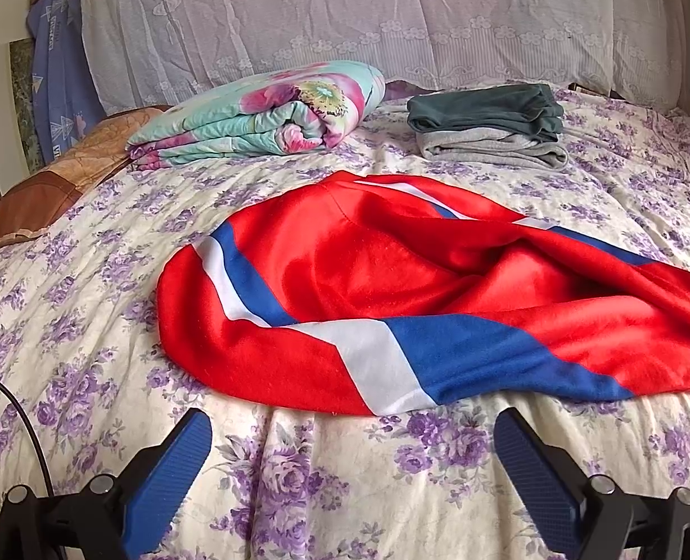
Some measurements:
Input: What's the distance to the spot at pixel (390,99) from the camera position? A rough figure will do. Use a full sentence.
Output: The range from the camera to the spot at pixel (390,99) is 80 centimeters.
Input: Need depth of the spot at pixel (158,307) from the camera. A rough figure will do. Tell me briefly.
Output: The depth at the spot at pixel (158,307) is 19 centimeters.
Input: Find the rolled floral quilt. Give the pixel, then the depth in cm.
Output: (264,113), 50 centimeters
